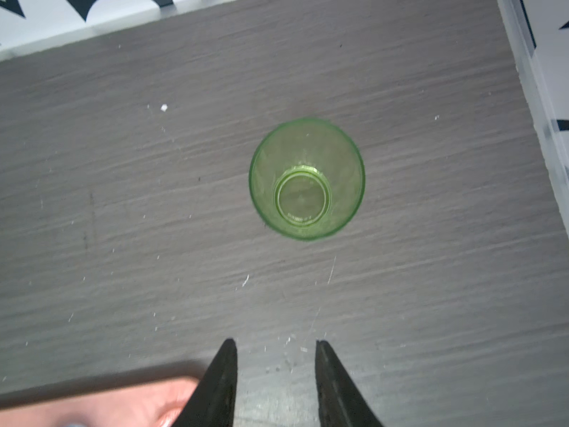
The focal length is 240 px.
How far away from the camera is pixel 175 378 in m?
0.25

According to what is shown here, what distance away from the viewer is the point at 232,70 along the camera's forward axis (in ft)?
0.92

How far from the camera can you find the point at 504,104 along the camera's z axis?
0.862 ft

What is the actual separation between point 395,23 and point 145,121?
30.9 cm

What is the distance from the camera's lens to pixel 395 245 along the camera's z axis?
0.25 metres

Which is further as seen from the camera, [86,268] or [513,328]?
[86,268]

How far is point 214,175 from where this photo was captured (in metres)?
0.27

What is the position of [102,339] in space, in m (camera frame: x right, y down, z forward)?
(-0.200, 0.130, 0.257)

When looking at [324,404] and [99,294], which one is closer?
[324,404]

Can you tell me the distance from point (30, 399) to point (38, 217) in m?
0.19

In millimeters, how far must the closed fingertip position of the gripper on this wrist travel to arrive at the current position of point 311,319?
166

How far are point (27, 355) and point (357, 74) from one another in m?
0.47

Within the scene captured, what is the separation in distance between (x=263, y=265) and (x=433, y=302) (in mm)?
177

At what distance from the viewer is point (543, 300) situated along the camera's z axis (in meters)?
0.24

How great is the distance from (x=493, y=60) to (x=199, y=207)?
0.36m

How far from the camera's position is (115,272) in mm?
263

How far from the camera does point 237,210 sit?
0.26 meters

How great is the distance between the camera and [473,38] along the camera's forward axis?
0.27 meters

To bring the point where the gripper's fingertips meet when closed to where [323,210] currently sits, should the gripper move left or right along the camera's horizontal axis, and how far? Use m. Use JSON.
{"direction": "right", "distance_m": 0.044}

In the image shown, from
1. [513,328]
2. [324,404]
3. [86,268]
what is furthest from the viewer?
[86,268]

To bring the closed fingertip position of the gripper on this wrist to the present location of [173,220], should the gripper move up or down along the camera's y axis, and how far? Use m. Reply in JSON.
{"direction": "up", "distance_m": 0.044}

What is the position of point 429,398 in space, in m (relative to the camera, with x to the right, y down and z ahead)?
(0.142, 0.170, 0.236)

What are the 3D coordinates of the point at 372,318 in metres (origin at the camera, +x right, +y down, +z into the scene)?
(0.090, 0.101, 0.246)

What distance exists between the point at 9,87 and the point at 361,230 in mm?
464

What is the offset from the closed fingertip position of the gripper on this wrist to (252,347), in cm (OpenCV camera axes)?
(-3.1, 8.0, 15.5)

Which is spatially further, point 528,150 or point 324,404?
point 528,150

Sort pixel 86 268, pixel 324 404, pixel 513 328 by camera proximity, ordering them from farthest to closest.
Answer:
pixel 86 268 > pixel 513 328 > pixel 324 404
